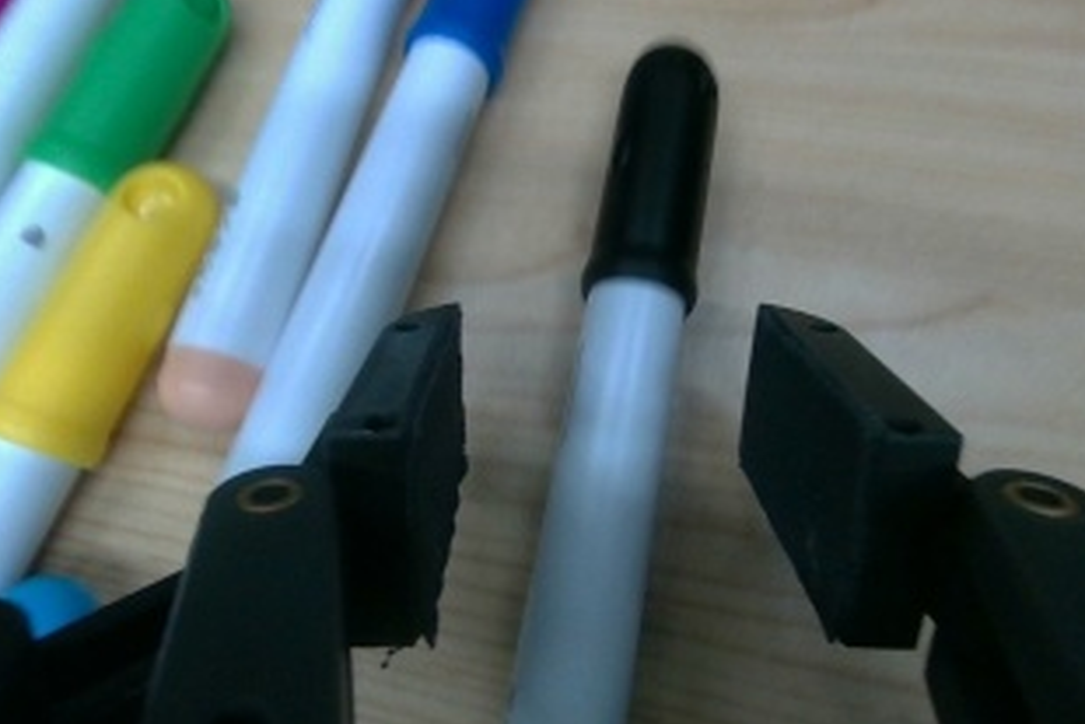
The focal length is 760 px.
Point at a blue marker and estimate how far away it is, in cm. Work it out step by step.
Position in the image: (393, 215)
Edge pixels: (350, 179), (440, 218)
Size in the image = sqrt((440 - 350)**2 + (218 - 179)**2) = 98 px
True size ~ 1.5 cm
Depth = focal length * true size / size in the image = 760 * 1.5 / 98 = 11.6 cm
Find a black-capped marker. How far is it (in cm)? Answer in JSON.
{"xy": [614, 442], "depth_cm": 10.1}
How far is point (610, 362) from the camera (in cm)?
10.5
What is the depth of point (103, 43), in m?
0.125
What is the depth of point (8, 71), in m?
0.125
